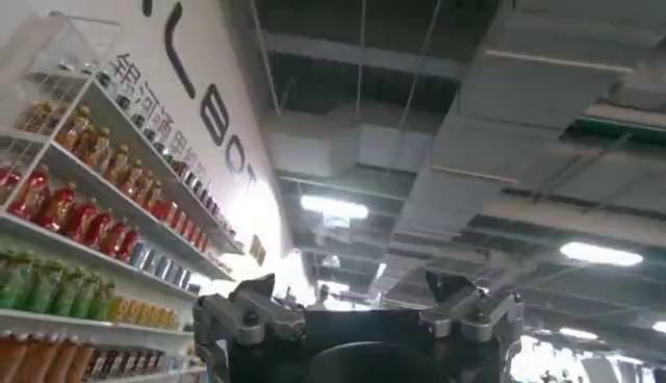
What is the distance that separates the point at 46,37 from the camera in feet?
5.19

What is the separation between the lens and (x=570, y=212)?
215.04 inches

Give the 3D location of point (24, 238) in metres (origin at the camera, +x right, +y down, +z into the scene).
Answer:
(-1.356, 0.175, 1.479)

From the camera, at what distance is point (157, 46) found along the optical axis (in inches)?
96.23

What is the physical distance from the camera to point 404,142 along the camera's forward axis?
4.65 metres

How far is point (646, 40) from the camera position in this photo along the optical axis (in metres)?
2.25

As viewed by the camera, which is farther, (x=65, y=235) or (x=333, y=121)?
(x=333, y=121)

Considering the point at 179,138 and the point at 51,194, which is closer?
the point at 51,194

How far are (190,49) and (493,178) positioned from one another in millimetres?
3582

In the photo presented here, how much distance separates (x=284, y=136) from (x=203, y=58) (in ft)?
6.35

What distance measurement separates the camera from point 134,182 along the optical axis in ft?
6.61

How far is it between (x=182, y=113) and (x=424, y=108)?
9.699ft

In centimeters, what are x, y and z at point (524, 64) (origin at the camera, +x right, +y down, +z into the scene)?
(144.1, -103.0, 262.1)

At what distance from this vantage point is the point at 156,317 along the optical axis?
272.8cm

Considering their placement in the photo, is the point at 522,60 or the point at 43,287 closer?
the point at 43,287

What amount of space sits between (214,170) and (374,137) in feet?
7.04

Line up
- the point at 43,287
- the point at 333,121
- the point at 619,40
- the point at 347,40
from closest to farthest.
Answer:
the point at 43,287, the point at 619,40, the point at 347,40, the point at 333,121

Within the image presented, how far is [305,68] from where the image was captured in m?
4.48

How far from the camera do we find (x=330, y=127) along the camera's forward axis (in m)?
4.78

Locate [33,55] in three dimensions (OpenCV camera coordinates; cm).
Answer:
(-136.7, -64.2, 153.9)

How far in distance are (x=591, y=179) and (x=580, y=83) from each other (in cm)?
251.4

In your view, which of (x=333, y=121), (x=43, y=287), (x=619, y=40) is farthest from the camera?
(x=333, y=121)

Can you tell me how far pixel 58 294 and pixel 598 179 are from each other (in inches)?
221.89
